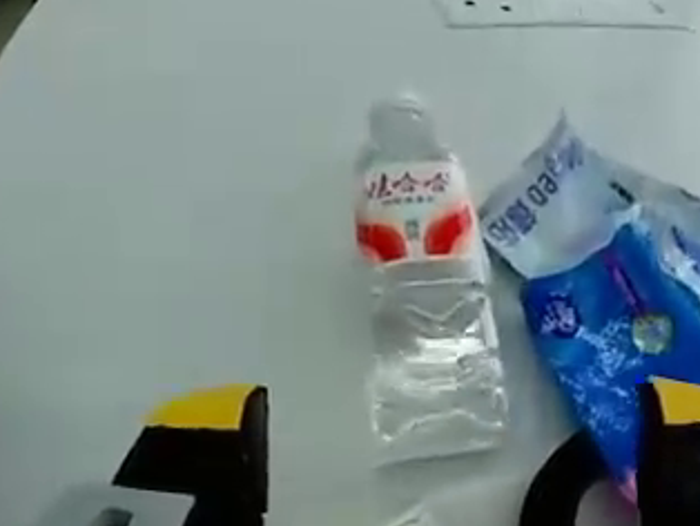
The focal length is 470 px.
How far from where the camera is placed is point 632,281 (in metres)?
0.173

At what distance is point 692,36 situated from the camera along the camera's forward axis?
345 mm

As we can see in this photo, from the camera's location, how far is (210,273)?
228 mm

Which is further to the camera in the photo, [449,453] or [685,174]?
[685,174]

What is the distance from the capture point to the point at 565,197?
8.91 inches

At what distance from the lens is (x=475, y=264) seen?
16.8 centimetres

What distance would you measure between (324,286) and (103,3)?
39.8cm

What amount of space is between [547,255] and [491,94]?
13.1 cm

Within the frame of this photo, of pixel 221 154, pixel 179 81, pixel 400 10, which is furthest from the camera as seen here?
pixel 400 10

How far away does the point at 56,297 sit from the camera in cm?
22.1

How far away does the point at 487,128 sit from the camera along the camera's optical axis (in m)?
0.275

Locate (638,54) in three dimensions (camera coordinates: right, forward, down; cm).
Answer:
(24.6, 32.2, -17.7)

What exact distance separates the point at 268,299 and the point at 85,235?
4.73 inches

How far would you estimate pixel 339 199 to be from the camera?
0.249 m

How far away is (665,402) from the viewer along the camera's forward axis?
82 mm

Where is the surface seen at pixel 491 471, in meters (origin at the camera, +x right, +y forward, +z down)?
(0.053, 0.175, 0.088)

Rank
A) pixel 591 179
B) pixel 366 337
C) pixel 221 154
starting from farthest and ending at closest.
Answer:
pixel 221 154 > pixel 591 179 > pixel 366 337

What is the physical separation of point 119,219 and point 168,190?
1.34 inches

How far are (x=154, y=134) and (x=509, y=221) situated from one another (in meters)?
0.223

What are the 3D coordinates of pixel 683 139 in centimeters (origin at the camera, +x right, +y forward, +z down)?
(23.7, 26.7, -8.3)

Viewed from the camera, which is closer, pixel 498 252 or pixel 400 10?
pixel 498 252

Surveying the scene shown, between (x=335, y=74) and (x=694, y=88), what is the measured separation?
0.301 meters

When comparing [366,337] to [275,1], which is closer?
[366,337]
